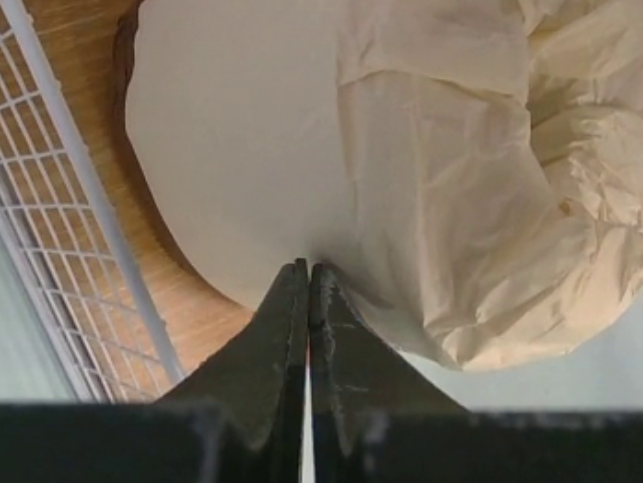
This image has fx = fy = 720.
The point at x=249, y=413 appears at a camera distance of 0.080 m.
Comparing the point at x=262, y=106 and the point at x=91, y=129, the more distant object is the point at x=91, y=129.
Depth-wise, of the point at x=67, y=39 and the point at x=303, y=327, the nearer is the point at x=303, y=327.
